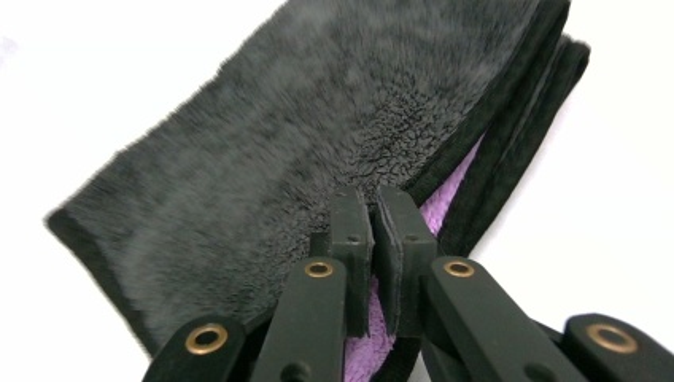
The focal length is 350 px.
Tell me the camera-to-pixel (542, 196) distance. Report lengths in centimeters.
~13.7 centimeters

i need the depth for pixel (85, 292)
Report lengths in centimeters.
~16.2 centimeters

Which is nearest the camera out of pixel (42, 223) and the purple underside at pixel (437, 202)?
The purple underside at pixel (437, 202)

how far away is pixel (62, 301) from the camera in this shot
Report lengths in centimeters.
~16.2 centimeters

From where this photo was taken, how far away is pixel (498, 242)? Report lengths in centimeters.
~11.7 centimeters

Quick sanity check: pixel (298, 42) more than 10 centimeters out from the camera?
Yep

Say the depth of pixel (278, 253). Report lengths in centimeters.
~13.6 centimeters

